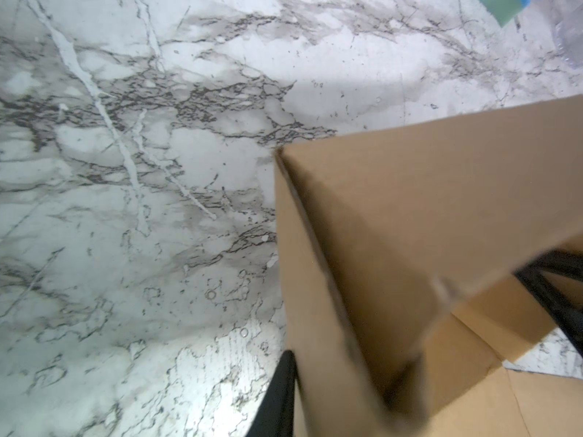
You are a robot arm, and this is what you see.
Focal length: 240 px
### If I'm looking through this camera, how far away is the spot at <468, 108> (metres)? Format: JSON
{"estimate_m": 0.25}

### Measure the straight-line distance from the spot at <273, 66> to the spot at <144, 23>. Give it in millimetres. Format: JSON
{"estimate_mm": 89}

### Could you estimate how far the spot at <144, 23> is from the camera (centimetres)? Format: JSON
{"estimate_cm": 18}

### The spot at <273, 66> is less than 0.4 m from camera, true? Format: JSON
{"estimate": true}

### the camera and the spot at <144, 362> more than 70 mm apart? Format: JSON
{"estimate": true}

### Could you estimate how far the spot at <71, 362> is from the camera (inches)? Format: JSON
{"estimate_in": 5}

